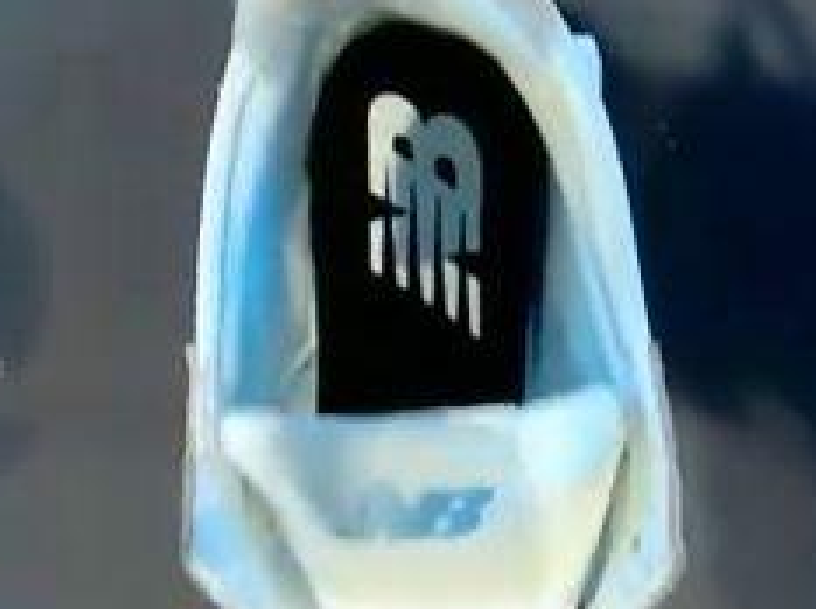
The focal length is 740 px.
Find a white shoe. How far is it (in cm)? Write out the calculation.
Position in the image: (439, 561)
Edge pixels: (187, 402), (667, 402)
Span in the image = 667 - 187 = 480 px
Actual span ≈ 9.1 cm
Depth = focal length × actual span / span in the image = 740 × 9.1 / 480 = 14.0 cm
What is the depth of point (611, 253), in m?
0.132
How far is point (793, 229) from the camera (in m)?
0.208
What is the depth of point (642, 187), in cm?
21.1
